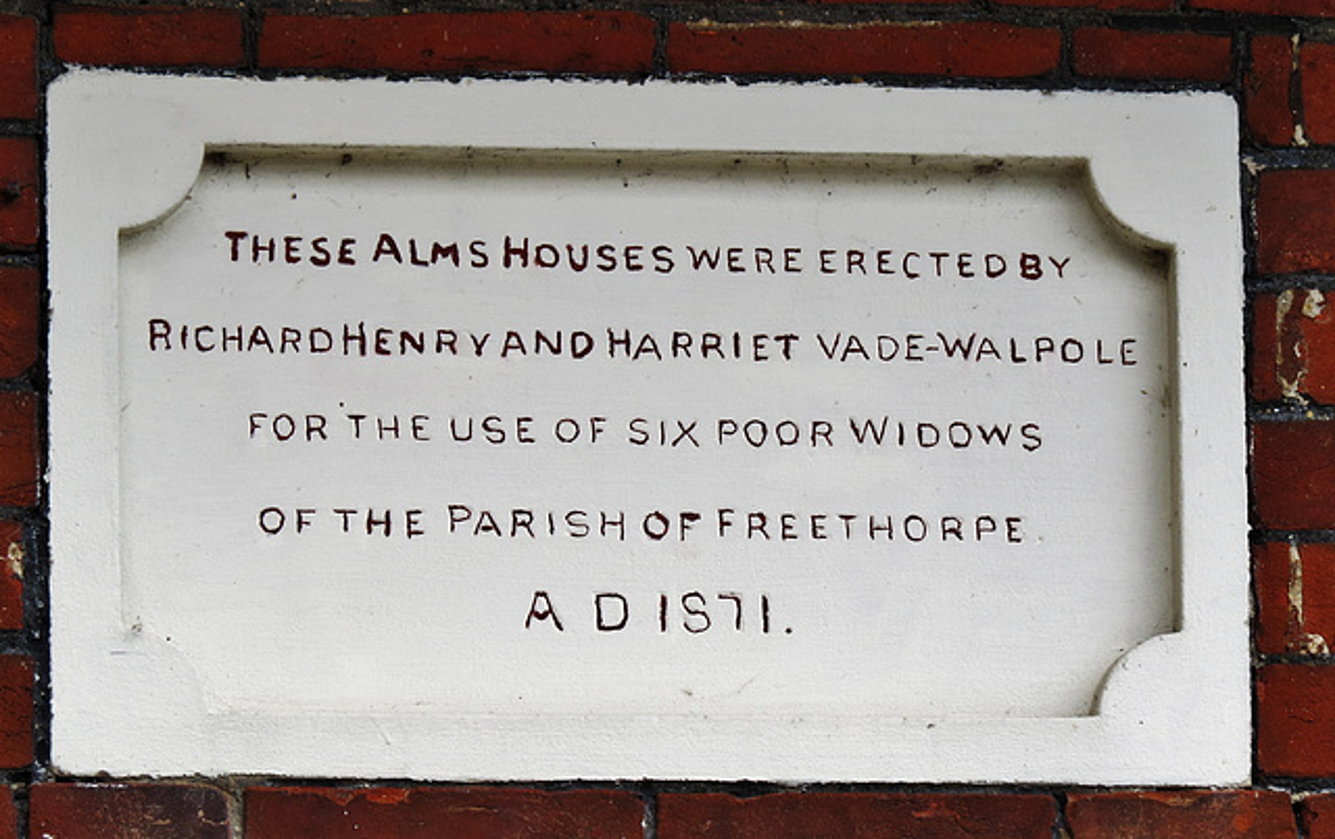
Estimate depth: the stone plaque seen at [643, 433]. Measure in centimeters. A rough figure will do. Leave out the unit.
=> 119
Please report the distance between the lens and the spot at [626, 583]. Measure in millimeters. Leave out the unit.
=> 1184
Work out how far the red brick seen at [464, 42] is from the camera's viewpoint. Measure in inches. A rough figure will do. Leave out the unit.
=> 47
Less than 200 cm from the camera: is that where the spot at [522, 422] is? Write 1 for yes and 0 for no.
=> 1
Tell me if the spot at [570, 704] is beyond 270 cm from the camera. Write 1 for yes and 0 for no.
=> 0
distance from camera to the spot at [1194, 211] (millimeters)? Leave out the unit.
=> 1197
